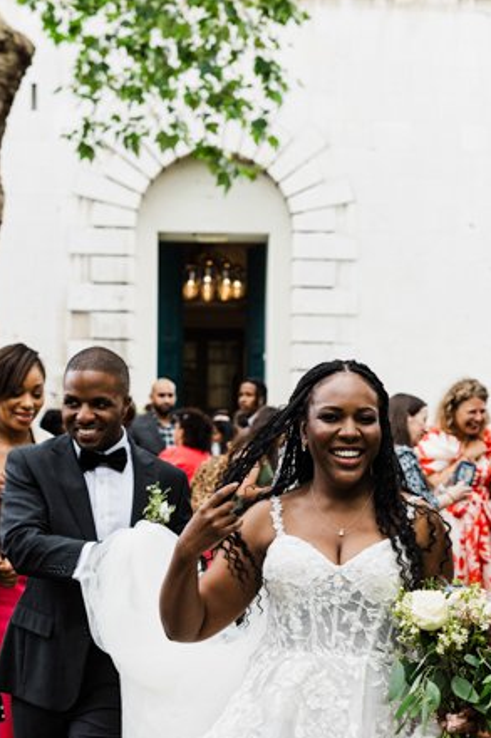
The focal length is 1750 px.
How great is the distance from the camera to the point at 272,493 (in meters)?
4.96

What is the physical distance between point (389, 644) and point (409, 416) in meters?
6.37

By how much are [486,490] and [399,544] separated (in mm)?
6258

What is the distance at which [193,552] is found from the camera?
4.61 m

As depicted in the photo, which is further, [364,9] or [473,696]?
[364,9]

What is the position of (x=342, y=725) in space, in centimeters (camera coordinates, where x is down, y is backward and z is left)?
(94, -457, -26)

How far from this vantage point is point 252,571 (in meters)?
4.87

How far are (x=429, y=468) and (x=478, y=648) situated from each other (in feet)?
21.0

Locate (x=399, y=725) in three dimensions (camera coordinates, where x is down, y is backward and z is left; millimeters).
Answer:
(946, -4597, -411)

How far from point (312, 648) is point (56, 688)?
1.40 metres

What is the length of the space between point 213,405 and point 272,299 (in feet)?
9.34

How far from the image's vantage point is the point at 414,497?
5.24 meters

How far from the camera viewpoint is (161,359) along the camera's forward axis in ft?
72.9

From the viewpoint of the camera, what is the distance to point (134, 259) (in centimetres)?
2205

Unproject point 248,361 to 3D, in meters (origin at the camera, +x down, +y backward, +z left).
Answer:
(-0.09, -23.00, -0.04)

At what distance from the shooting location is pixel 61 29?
70.6 feet

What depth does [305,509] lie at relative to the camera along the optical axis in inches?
193

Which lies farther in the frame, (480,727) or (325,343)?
(325,343)

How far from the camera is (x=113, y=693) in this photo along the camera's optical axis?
230 inches

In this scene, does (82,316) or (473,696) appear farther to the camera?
(82,316)

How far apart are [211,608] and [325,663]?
0.37 meters
